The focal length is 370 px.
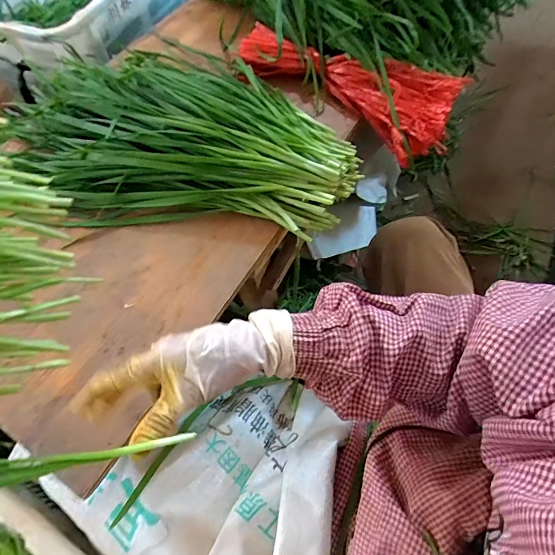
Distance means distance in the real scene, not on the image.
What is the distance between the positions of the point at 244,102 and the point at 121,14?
74.9cm

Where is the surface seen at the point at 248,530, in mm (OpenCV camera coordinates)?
(-29, 256, 373)

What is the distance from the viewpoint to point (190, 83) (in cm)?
48.4

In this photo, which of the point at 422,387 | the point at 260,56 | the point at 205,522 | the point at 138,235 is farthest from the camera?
the point at 260,56

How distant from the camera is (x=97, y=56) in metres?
0.96

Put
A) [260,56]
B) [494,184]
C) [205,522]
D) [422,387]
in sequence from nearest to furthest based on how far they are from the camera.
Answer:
[422,387] < [205,522] < [260,56] < [494,184]

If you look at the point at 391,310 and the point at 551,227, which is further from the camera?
the point at 551,227

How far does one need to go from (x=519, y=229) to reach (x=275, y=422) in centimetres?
77.3

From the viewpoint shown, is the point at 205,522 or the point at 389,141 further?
the point at 389,141

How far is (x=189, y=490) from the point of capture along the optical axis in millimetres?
407

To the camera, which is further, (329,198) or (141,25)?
(141,25)

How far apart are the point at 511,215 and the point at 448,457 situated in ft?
2.69

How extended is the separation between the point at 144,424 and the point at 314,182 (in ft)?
0.99

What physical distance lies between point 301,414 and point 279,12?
0.56 meters

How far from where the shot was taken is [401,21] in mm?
473

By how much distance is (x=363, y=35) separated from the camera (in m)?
0.50

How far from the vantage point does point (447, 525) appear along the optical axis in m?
0.31

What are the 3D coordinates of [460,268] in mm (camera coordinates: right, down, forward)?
(241, -12, 487)

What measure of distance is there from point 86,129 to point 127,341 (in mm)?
311

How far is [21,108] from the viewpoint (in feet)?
1.87

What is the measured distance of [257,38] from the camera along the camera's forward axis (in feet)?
1.84

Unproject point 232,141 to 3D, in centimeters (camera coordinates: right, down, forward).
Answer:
(-5.3, -16.3, 44.2)

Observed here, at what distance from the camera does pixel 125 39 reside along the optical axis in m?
1.01
